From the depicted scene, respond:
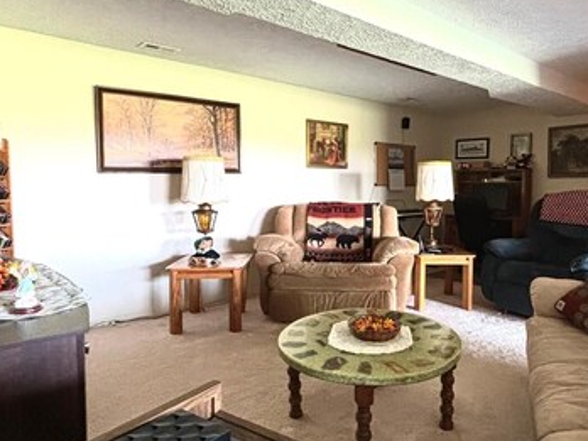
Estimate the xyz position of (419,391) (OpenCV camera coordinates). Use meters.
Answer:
(0.67, 0.87, 2.25)

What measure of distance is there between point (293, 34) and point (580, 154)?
140 inches

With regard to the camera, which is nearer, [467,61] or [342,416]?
[342,416]

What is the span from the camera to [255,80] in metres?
4.04

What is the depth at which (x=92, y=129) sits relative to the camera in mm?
3317

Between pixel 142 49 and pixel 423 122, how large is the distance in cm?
363

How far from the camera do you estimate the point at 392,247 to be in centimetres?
360

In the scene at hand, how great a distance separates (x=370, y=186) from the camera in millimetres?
5138

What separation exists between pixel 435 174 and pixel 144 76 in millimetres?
2525

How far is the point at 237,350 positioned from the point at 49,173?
1759 millimetres

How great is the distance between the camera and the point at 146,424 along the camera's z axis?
0.88m

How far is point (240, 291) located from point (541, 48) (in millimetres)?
2760

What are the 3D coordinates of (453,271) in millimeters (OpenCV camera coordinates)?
(1640, 501, 4268)

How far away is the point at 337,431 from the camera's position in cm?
196

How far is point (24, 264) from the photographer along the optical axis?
5.90ft

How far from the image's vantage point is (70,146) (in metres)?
3.24

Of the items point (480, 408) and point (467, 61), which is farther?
point (467, 61)

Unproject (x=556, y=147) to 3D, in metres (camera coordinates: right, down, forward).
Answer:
(3.00, -0.83, 4.53)

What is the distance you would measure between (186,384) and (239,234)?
1.79 meters

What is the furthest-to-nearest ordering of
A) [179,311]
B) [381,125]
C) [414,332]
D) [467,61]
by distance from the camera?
[381,125] > [179,311] > [467,61] > [414,332]

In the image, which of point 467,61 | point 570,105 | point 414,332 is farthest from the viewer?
point 570,105

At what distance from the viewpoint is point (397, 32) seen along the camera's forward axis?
2145 millimetres

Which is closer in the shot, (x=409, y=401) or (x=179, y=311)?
(x=409, y=401)
